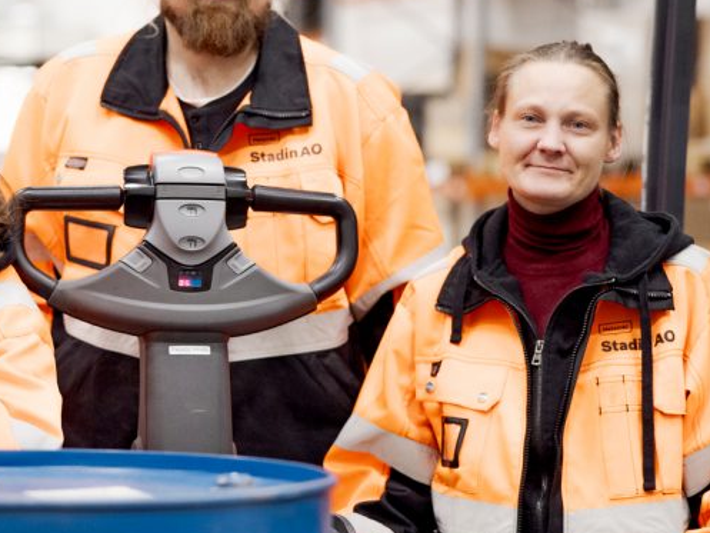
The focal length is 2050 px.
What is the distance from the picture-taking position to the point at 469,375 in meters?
3.04

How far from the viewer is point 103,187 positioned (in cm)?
288

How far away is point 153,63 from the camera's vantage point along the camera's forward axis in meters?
3.65

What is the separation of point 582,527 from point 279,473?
3.02ft

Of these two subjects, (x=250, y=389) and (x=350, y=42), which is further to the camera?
(x=350, y=42)

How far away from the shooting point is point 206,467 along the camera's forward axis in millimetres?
2223

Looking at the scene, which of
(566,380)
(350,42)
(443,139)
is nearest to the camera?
(566,380)

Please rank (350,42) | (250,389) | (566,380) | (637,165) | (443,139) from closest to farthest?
(566,380) → (250,389) → (637,165) → (443,139) → (350,42)

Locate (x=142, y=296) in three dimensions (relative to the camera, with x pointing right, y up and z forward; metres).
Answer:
(-0.29, -0.04, 2.79)

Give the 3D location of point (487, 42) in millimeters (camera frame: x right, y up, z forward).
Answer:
(896, 1516, 13890)

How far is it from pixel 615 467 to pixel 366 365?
2.88 feet

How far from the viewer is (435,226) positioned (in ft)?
12.2

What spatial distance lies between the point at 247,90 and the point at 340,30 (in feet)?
42.6

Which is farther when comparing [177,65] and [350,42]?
[350,42]

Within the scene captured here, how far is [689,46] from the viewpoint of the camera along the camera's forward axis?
3.98 m

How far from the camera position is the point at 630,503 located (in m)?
2.97

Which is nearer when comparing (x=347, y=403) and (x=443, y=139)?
(x=347, y=403)

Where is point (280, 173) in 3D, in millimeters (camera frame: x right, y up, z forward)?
(-131, 163, 3603)

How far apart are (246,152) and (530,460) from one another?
0.92 metres

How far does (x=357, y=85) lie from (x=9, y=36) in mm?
25347

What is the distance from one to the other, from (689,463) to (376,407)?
47 cm

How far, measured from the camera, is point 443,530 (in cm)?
305

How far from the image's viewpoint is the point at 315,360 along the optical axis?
360 centimetres
